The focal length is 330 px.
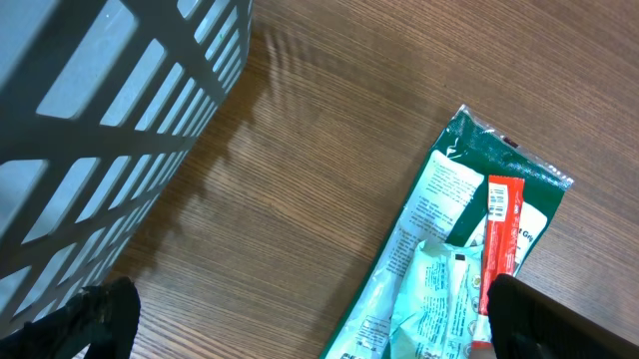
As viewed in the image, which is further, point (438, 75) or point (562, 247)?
point (562, 247)

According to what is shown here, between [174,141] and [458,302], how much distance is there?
25.3cm

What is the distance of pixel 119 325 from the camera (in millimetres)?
86

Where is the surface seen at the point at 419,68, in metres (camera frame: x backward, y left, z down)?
(-0.293, -0.090, -0.102)

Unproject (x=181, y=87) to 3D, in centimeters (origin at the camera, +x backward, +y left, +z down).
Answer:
(-15.7, 6.8, -4.5)

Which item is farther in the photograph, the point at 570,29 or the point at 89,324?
the point at 570,29

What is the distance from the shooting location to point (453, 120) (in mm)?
289

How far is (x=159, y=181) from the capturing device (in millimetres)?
231

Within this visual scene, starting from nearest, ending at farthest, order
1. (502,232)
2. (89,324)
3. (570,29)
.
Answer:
1. (89,324)
2. (502,232)
3. (570,29)

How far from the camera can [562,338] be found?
69 millimetres

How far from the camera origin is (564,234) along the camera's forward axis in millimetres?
319

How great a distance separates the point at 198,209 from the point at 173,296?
7.9cm

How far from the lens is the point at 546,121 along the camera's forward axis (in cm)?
31.0

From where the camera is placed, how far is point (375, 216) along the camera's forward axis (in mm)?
295

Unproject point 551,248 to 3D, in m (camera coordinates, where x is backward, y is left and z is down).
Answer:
(-0.318, -0.229, 0.068)

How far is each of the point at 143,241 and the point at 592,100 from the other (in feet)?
1.44

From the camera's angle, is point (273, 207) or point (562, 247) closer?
point (273, 207)

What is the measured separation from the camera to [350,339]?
277 mm

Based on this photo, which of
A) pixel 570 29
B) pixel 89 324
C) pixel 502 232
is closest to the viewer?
pixel 89 324

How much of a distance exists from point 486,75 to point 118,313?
0.33 meters

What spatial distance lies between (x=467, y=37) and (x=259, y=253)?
27.4cm

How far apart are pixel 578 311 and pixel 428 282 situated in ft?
0.64

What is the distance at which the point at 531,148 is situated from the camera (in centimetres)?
31.0
